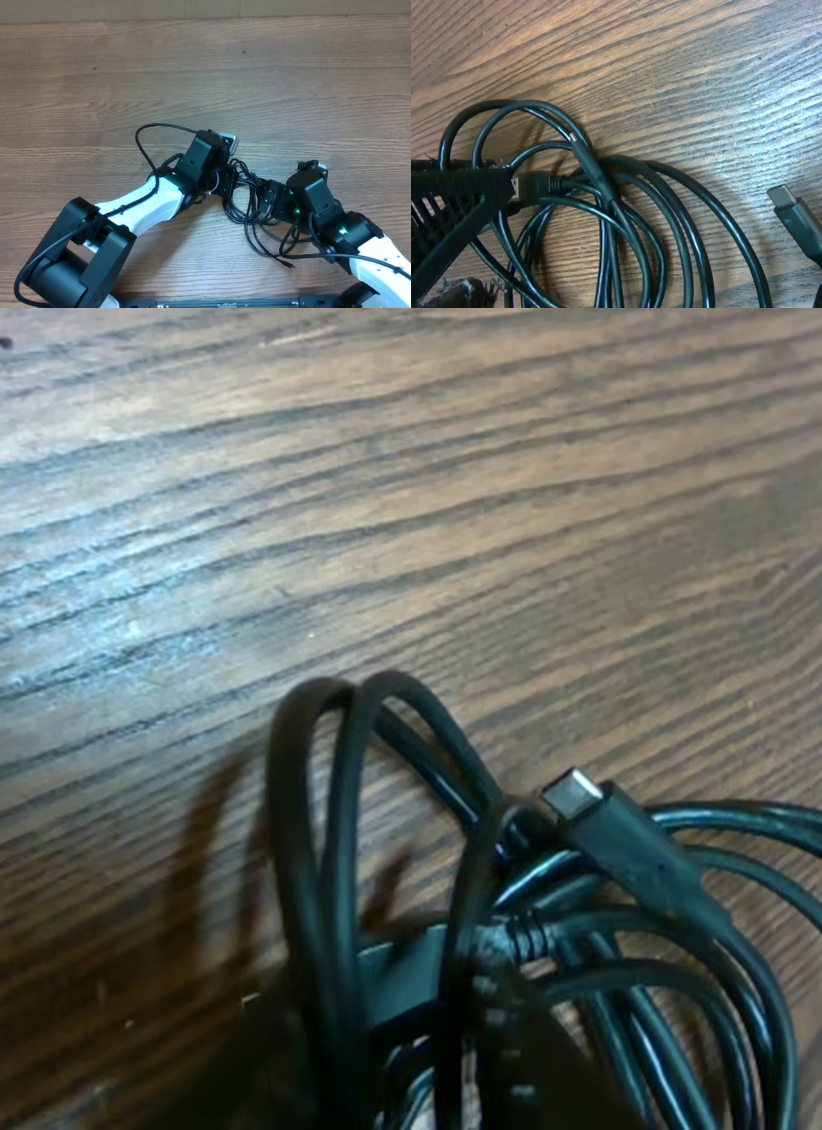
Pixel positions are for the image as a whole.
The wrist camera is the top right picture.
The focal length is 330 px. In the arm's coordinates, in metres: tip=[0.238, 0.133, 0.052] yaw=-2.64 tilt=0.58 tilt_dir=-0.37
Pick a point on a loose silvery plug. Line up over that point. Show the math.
Loose silvery plug: at (799, 223)
Spot straight below the gripper: (702, 259)
Error right in the picture ≈ 0.039 m
Error up in the picture ≈ 0.019 m
Picture right, in the arm's axes = (cos(yaw), sin(yaw)) = (cos(-2.64), sin(-2.64)) = (-0.877, -0.481)
Picture up, in the arm's axes = (-sin(yaw), cos(yaw)) = (0.481, -0.877)
Move = error right · picture right + error up · picture up = 0.039 · (-0.877, -0.481) + 0.019 · (0.481, -0.877) = (-0.025, -0.035) m
Target = tip + move = (0.238, 0.133) + (-0.025, -0.035) = (0.213, 0.098) m
Length of the move = √((-0.025)² + (-0.035)²) = 0.043 m
Lined up before the move (within 0.02 m)? 0.043 ≥ 0.02, so no
